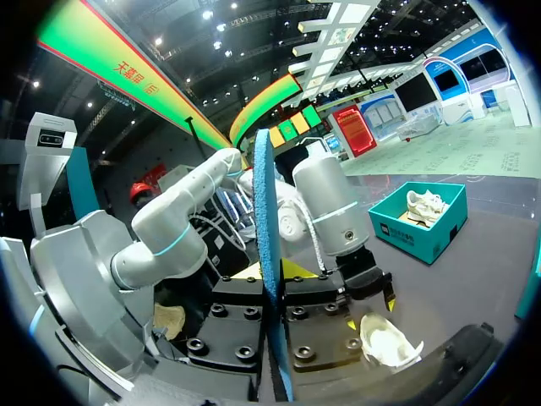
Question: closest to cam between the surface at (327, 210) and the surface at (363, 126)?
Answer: the surface at (327, 210)

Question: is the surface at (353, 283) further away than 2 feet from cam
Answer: nope

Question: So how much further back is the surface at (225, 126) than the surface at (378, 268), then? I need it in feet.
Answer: about 26.1 feet

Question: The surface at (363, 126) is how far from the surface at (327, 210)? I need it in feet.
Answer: about 26.8 feet

